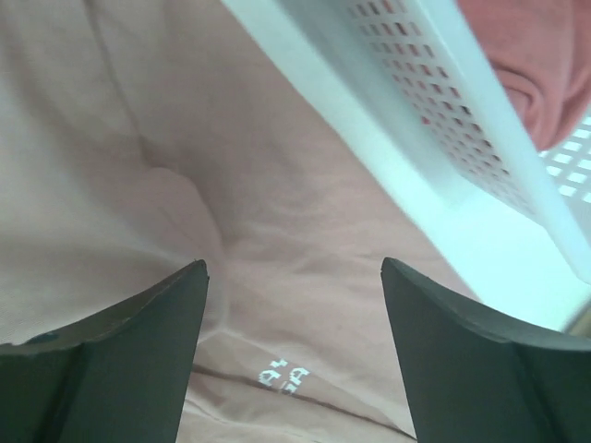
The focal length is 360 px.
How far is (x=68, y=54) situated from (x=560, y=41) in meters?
0.23

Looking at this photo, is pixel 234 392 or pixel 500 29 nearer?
pixel 500 29

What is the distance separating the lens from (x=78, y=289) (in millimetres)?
172

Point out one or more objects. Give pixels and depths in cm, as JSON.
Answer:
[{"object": "white lattice basket", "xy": [416, 121], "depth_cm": 23.5}]

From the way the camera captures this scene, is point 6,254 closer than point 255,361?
Yes

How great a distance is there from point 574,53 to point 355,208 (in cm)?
14.9

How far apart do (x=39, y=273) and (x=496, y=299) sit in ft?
1.12

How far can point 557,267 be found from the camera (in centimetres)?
34.8

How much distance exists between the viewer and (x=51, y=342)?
70mm

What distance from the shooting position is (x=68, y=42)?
14.7 centimetres

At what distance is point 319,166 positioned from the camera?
0.698 feet

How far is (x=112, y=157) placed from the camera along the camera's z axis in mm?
165

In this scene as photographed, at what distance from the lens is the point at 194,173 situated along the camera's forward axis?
18.3 centimetres

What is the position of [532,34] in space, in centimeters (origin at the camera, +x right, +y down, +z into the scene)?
(11.2, -9.2, 17.2)

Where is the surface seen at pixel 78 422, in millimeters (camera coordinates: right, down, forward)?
(-41, 36, 66)

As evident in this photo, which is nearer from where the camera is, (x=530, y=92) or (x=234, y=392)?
(x=530, y=92)

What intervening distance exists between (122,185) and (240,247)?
6.9 centimetres

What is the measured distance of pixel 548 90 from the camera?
185 mm
